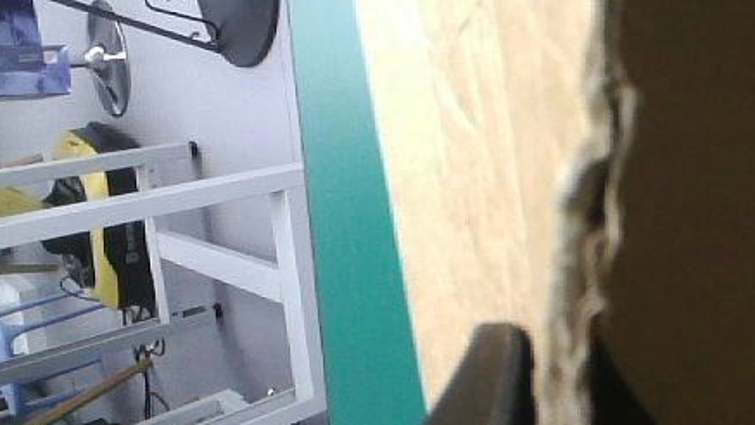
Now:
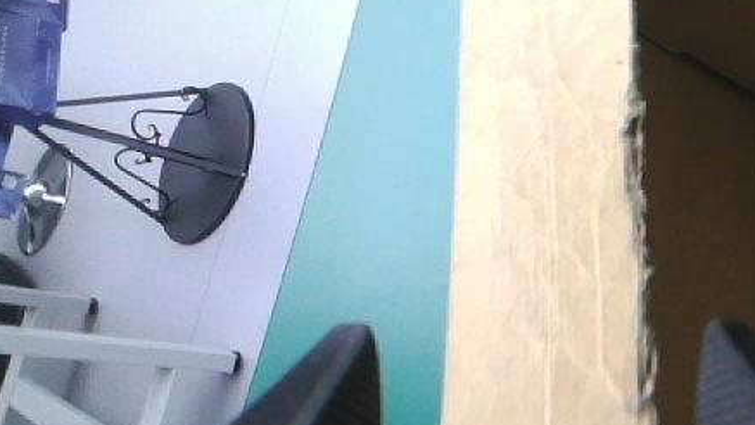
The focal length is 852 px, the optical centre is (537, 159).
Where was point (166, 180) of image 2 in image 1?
[205, 8]
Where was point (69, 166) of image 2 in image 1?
[111, 21]
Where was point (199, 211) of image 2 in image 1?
[249, 30]
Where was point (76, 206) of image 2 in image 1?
[137, 58]
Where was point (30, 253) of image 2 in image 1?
[119, 114]
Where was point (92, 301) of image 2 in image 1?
[191, 145]
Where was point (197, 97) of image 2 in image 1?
out of view
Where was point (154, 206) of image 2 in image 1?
[205, 37]
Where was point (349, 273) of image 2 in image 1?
[366, 85]
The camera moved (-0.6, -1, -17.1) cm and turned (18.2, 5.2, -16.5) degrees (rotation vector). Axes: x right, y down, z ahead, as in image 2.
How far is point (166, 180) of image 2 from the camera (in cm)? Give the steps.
Match in image 1: (205, 8)
Lens distortion: small
With the camera's turn undone = (205, 8) rotated by (-18.2, -5.2, 16.5) degrees = (141, 176)
Parallax in x = 141 − 166 = -25 px
Pixels from centre = 141 − 537 = -396 px
Depth = (focal length × move right − pixels from centre × move ahead) / parallax = (852 × (-0.6) − (-396) × (-17.1)) / (-25) = (-511.2 − 6771.6) / (-25) = -7282.8 / (-25) = 291.3 cm
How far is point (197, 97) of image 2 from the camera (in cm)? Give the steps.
Match in image 1: out of view, so can't triangulate
Estimated depth ≈ 279.8 cm
